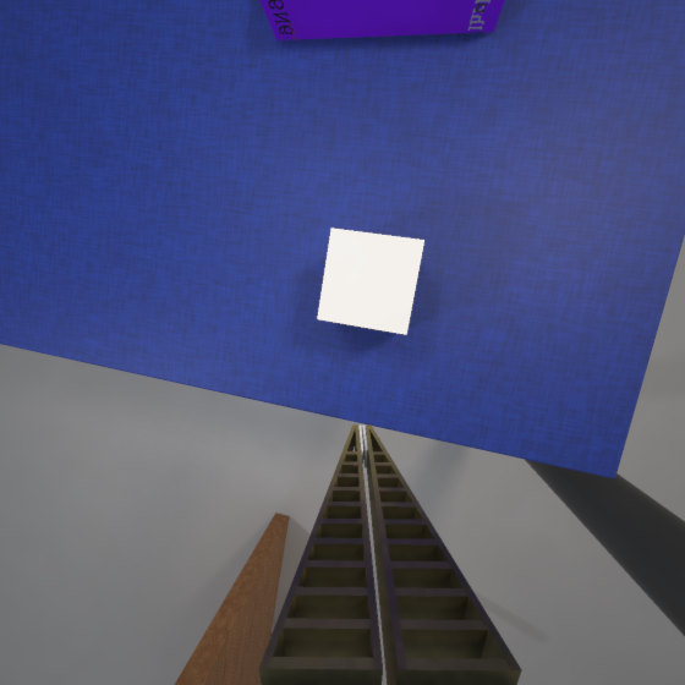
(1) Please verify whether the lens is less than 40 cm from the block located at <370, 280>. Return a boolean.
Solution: True
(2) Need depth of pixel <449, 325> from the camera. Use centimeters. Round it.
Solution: 25 cm
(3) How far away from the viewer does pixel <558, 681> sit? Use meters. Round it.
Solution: 1.18 m
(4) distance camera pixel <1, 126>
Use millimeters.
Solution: 296 mm
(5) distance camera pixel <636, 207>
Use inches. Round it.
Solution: 9 in
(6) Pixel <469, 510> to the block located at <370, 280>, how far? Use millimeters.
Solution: 1277 mm
